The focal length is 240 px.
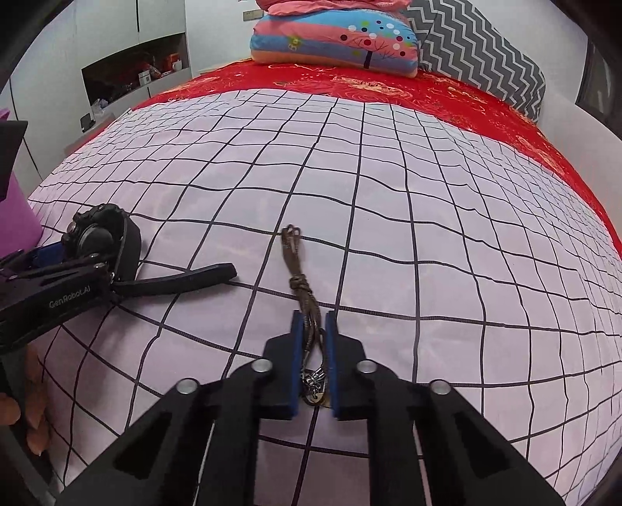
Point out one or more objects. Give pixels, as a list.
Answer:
- brown cord necklace (297, 280)
- watch (97, 237)

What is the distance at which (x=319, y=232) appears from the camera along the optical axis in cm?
15.5

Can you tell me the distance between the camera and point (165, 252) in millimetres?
140

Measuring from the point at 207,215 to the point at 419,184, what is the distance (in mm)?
183

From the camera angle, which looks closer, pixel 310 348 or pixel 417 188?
pixel 310 348

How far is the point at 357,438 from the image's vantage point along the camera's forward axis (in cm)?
8.7

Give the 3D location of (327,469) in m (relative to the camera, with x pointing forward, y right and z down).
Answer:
(0.078, 0.007, 0.091)

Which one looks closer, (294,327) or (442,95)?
(294,327)

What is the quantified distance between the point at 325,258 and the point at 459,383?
10.6cm

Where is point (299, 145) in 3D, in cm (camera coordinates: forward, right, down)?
(22.2, -1.3, -12.1)

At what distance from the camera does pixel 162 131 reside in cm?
26.0

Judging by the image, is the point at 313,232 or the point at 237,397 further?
the point at 313,232

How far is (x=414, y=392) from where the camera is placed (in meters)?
0.068

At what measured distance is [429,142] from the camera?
0.262m

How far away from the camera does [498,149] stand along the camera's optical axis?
310 millimetres

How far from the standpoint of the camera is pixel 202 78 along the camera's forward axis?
58.7cm

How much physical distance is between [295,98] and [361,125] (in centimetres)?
14.5

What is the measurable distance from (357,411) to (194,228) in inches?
5.87
